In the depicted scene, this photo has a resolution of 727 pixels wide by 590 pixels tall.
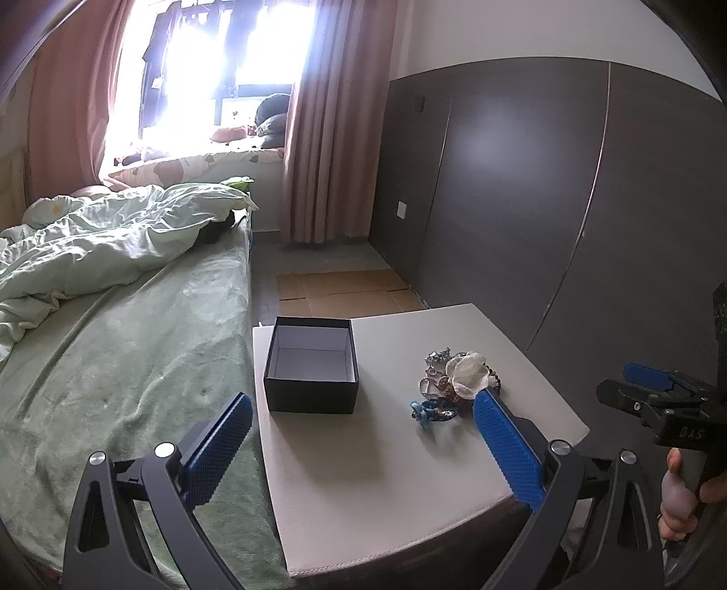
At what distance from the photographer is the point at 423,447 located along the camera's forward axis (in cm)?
29.5

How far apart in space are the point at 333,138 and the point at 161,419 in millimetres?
1632

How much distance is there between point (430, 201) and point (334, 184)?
0.664m

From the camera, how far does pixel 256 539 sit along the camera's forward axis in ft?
0.596

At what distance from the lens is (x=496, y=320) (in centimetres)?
93.7

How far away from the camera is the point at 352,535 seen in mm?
199

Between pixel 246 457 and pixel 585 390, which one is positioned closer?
pixel 246 457

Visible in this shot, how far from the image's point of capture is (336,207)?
5.590 ft

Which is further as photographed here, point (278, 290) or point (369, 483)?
point (278, 290)

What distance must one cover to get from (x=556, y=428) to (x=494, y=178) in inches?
33.67

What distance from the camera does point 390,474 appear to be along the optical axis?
262 mm

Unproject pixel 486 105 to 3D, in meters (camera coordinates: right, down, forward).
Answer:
(0.466, -0.775, 0.763)

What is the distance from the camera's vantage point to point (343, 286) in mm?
1460

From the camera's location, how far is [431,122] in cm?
109.7

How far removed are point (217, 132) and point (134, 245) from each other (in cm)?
186.5

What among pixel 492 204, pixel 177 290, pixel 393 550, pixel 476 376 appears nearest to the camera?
pixel 393 550

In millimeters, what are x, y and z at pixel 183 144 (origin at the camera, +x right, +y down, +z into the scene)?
(-1472, -1362, 1623)

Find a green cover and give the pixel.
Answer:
(113, 354)
